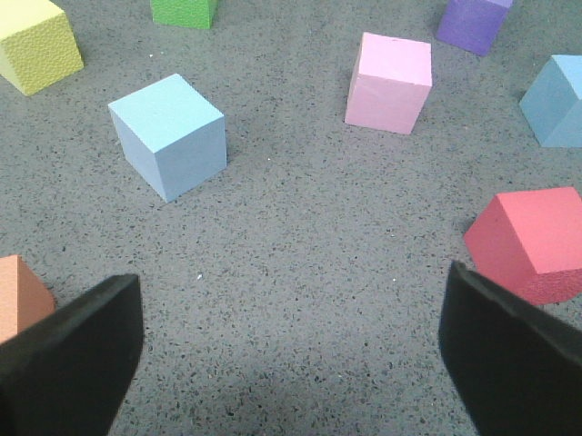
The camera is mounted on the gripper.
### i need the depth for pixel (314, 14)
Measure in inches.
I'd say 20.5 inches.

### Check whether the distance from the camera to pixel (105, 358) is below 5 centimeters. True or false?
false

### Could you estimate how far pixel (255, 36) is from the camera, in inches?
The camera is 19.1 inches from pixel (255, 36).

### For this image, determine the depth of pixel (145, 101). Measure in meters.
I'd say 0.330 meters.

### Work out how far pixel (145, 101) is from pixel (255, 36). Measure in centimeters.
It comes to 19.9 centimeters.

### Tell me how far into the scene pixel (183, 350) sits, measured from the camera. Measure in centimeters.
Maybe 28.7 centimeters.

